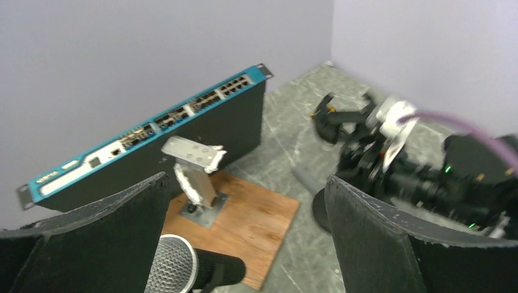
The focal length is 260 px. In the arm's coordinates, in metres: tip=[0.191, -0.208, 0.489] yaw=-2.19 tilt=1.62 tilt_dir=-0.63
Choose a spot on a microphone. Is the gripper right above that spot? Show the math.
Microphone: pixel (189, 268)
Where the gripper would land: below the picture
Error right in the picture ≈ -0.062 m
Error up in the picture ≈ -0.017 m, ignoring height (the point only appears above the landing spot because of the viewpoint)
Picture right, in the arm's axes = (cos(yaw), sin(yaw)) = (cos(-2.19), sin(-2.19)) = (-0.580, -0.814)
Picture up, in the arm's axes = (-sin(yaw), cos(yaw)) = (0.814, -0.580)
Move = error right × picture right + error up × picture up = -0.062 × (-0.580, -0.814) + (-0.017) × (0.814, -0.580) = (0.022, 0.060) m
Target = tip + move = (0.191, -0.208) + (0.022, 0.060) = (0.213, -0.148) m
Length of the move = √(0.022² + 0.060²) = 0.064 m
Lined up (within 0.02 m)? 0.064 ≥ 0.02, so no
